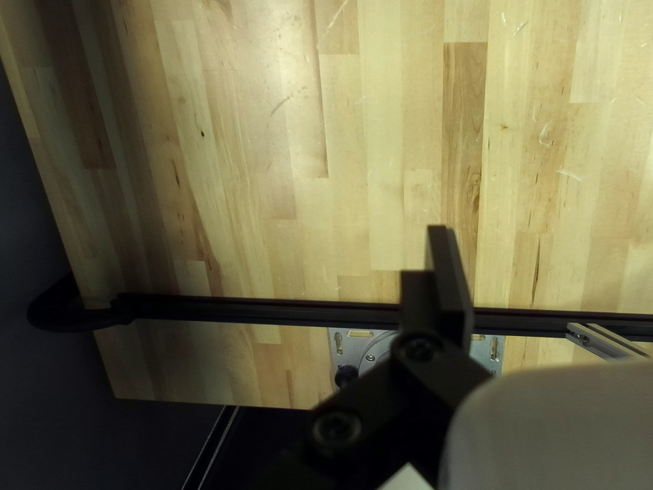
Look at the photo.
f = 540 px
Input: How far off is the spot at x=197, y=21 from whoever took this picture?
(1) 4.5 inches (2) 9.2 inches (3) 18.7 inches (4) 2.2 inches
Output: (3) 18.7 inches
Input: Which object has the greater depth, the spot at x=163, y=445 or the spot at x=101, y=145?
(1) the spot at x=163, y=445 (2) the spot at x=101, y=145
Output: (1) the spot at x=163, y=445
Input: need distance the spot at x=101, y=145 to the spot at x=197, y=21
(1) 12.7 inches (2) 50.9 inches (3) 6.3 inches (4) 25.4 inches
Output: (3) 6.3 inches
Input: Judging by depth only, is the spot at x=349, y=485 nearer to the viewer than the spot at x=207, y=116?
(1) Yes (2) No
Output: (1) Yes
